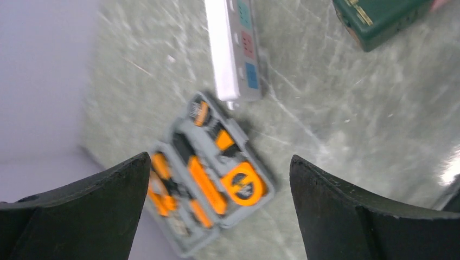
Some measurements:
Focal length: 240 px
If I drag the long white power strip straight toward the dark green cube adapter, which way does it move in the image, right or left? right
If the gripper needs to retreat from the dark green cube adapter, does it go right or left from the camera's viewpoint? left
